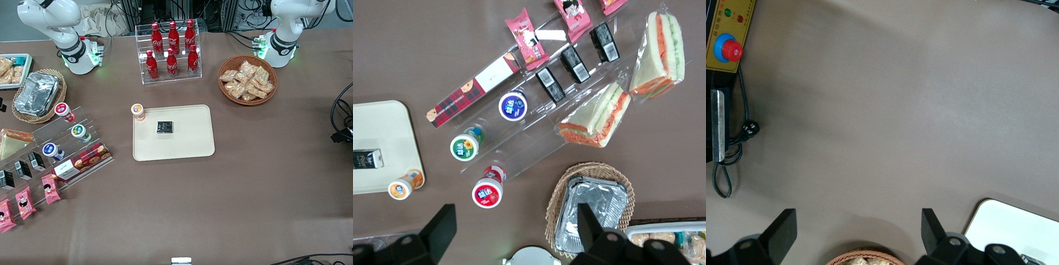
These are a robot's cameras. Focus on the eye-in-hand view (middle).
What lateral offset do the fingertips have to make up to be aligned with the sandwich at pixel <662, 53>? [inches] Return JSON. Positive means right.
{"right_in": 8.4}
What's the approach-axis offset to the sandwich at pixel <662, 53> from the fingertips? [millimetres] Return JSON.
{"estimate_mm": 200}
